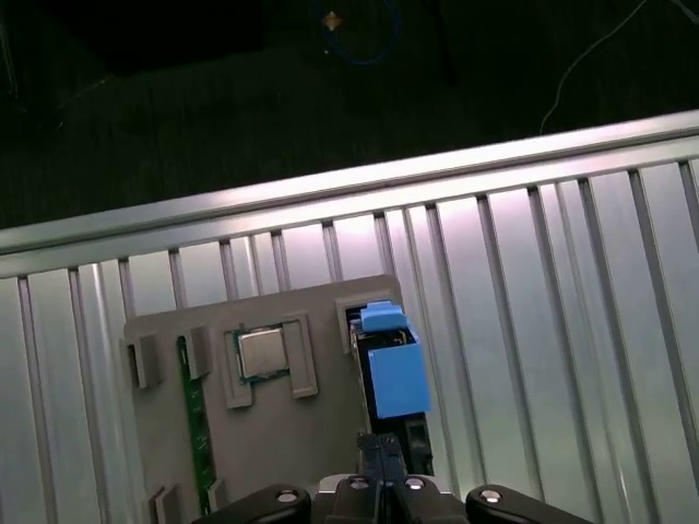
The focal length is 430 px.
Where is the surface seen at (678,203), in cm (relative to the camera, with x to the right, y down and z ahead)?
(24.9, -4.8, 32.3)

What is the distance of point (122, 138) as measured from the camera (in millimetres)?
1148

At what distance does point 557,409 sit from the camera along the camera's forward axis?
0.314 metres

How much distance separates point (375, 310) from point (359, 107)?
3.494ft

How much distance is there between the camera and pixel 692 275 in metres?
0.319

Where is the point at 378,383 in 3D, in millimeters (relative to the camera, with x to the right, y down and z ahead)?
(11, 44, 163)

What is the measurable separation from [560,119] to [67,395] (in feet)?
4.047

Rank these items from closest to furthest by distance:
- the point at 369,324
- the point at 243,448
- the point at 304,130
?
the point at 369,324, the point at 243,448, the point at 304,130

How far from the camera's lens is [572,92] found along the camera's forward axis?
1149mm

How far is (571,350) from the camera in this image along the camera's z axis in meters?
0.317

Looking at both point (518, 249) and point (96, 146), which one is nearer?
point (518, 249)

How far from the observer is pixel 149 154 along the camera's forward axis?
3.752ft

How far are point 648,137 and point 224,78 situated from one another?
107.4cm

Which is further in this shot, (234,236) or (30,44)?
(30,44)

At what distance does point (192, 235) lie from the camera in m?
0.324

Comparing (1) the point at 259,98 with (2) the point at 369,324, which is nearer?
(2) the point at 369,324

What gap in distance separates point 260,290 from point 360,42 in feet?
3.401

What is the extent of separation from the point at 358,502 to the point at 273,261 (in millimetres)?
238

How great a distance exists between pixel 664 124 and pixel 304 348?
1.047 ft

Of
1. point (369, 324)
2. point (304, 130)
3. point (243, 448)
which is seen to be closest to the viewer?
point (369, 324)

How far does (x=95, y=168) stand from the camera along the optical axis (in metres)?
1.149

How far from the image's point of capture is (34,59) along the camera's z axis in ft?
3.837

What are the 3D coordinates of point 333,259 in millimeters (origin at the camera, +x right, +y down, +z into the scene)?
(-12, -6, 325)
